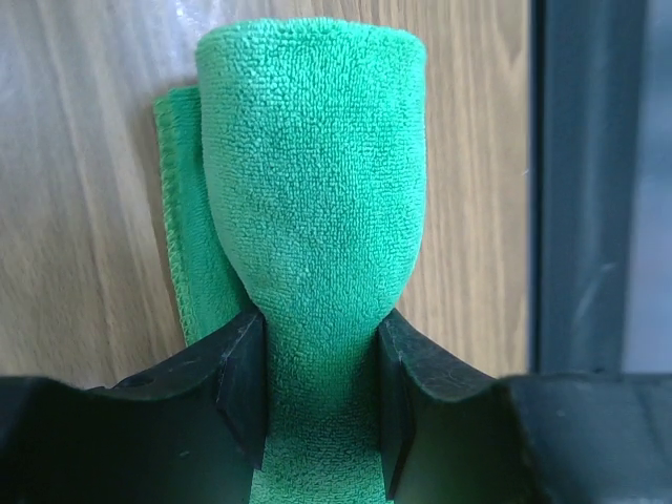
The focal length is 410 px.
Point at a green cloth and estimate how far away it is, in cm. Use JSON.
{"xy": [309, 110], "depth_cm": 9.8}
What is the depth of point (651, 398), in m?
0.032
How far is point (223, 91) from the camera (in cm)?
10.2
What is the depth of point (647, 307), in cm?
39.2
